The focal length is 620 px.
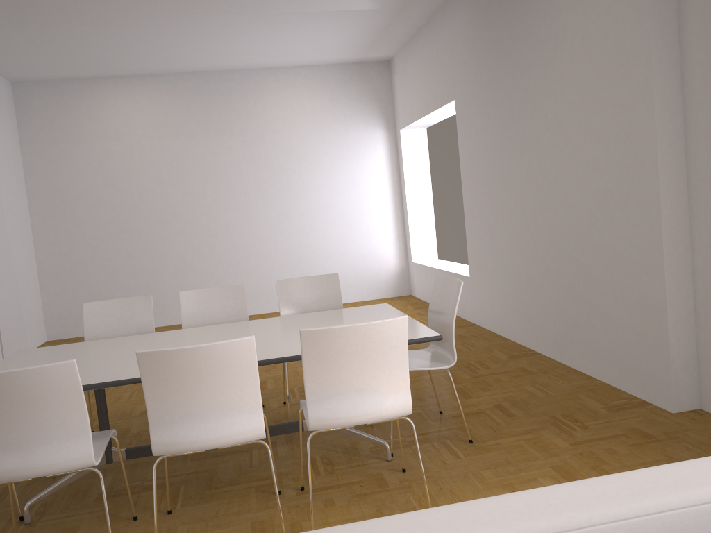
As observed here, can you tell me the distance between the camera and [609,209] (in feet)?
13.4

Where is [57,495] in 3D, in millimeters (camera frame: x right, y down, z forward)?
(-1636, 1329, 3385)

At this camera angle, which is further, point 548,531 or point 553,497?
point 553,497

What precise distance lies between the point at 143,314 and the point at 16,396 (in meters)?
2.01

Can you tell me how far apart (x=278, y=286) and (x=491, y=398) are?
1.73 metres

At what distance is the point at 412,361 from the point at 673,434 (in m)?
1.48

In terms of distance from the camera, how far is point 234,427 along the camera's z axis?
8.55 feet

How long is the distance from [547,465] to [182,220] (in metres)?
6.67

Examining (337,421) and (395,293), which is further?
(395,293)

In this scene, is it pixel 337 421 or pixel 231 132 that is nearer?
pixel 337 421

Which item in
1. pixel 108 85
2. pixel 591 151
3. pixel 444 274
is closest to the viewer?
pixel 591 151

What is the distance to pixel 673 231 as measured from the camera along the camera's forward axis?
362cm

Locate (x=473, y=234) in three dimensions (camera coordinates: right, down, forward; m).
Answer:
(1.25, -0.20, 6.56)

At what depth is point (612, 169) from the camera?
401cm

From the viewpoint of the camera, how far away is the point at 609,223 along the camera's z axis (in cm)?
411

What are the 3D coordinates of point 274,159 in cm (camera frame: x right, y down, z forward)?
(-116, -135, 885)

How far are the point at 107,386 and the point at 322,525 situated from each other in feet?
3.86

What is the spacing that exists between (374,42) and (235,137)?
2360mm

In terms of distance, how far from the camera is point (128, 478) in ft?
11.5

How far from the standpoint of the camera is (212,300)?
4.50 meters

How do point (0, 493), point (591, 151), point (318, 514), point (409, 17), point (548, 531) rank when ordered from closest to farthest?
1. point (548, 531)
2. point (318, 514)
3. point (0, 493)
4. point (591, 151)
5. point (409, 17)

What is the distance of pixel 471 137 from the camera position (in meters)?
6.30

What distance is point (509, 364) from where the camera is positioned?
5.08 meters
